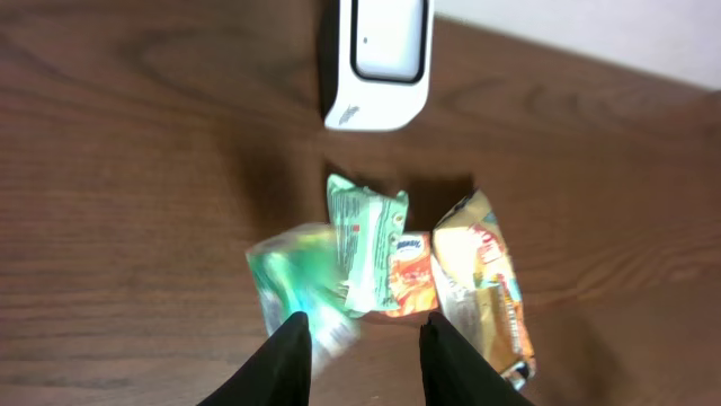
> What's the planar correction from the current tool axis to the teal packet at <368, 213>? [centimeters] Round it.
1cm right / 7cm down
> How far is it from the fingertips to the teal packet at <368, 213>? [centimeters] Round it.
around 22cm
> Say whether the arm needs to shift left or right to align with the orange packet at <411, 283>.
right
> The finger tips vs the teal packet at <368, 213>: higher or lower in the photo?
lower
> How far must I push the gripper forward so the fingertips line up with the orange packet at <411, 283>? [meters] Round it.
around 0.20m
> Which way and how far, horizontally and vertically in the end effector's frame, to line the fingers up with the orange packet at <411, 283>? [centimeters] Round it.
4cm right / 14cm down
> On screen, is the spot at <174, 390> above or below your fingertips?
below
